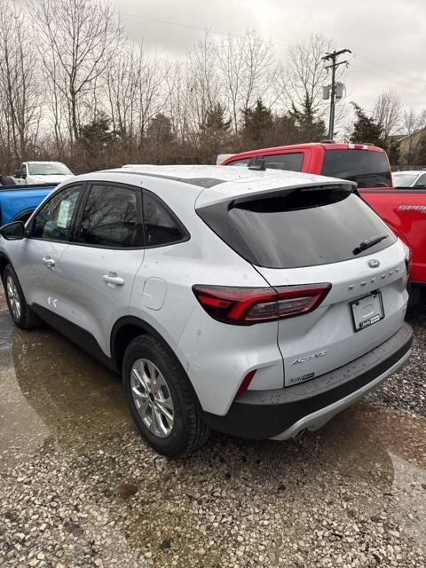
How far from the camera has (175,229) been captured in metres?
2.32

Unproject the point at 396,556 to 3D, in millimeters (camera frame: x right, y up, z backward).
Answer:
(832, -1235, -1909)

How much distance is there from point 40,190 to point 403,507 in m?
7.22

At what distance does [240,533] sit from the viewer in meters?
2.05

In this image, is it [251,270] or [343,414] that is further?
[343,414]

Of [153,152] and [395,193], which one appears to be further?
[153,152]

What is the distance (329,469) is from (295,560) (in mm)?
655

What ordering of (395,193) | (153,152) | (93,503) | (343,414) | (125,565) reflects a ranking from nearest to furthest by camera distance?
1. (125,565)
2. (93,503)
3. (343,414)
4. (395,193)
5. (153,152)

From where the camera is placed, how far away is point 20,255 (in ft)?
13.5

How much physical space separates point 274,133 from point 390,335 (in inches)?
1159

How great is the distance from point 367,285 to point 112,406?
6.73ft

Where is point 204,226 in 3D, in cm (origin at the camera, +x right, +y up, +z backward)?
(-4, 30, -217)

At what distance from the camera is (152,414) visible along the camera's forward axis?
2570 mm

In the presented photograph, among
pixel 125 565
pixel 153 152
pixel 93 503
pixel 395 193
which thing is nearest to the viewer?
pixel 125 565

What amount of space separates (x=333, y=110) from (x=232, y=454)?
2687 centimetres

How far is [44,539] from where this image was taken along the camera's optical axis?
2041 millimetres

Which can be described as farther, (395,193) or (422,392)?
(395,193)

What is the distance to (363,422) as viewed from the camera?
9.53ft

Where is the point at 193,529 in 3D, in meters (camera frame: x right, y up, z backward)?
(-0.10, -1.21, -2.08)

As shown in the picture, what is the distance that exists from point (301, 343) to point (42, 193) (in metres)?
6.55

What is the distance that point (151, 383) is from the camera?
2.49 meters

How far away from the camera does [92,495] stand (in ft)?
7.51

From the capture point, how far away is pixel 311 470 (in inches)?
96.7
